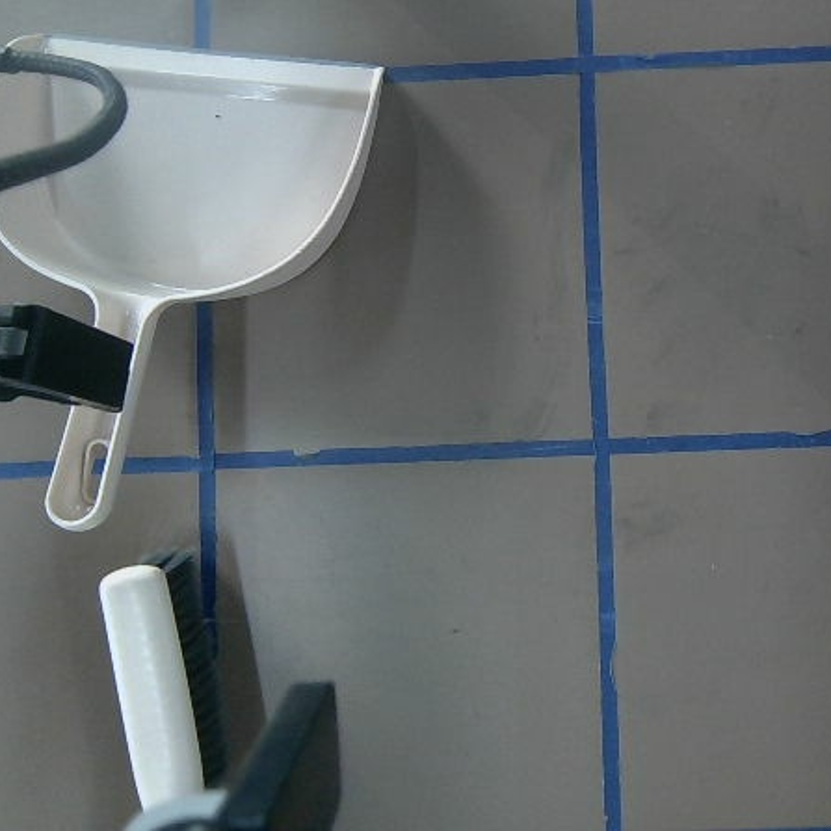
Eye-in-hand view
gripper pushed 70 centimeters where it points... still short of the handle at <132, 593>?
=> No.
Is the handle at <132, 593> leftwards compared to the claw?
=> Yes.
